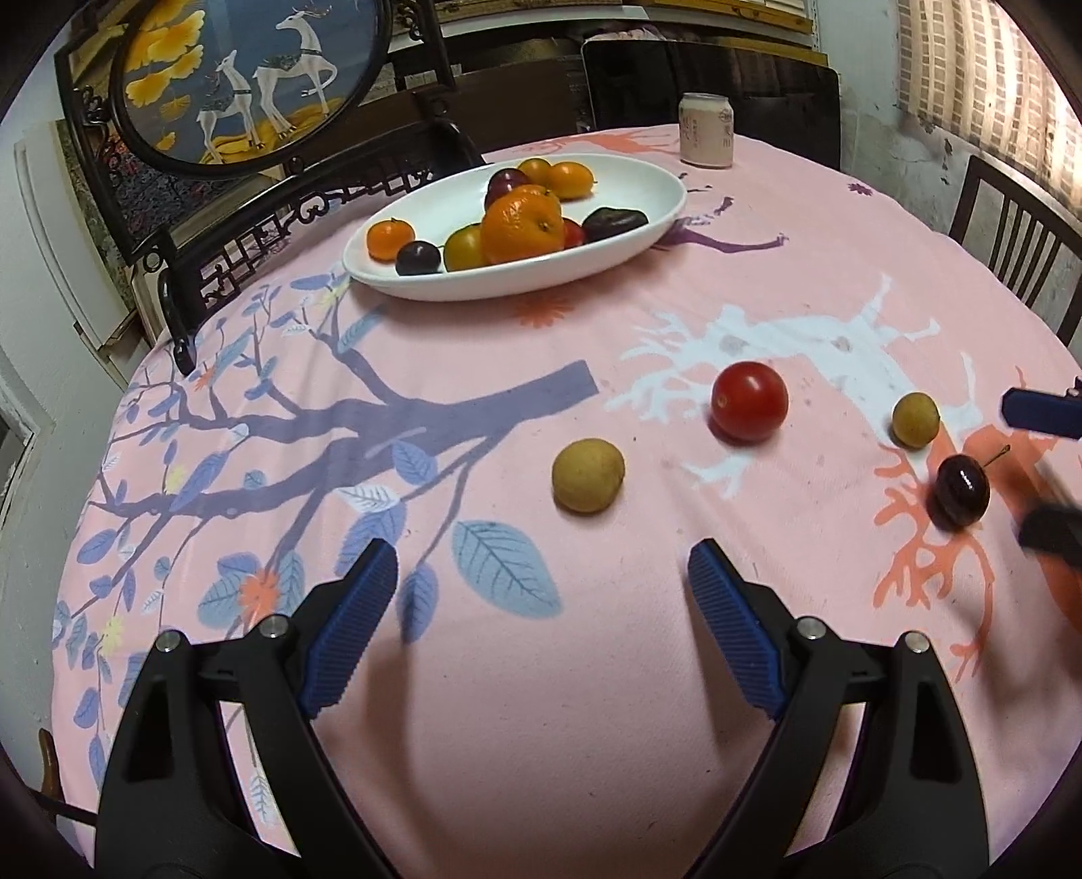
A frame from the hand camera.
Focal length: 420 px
Input: Suppose a camera move to centre the red tomato at (749, 399) is too small. Which side of centre will the red tomato at (749, 399) still be on, left or right?
Output: right
Input: Is the claim 'the red tomato at (749, 399) is not on the right side of the photo' correct?
Output: no
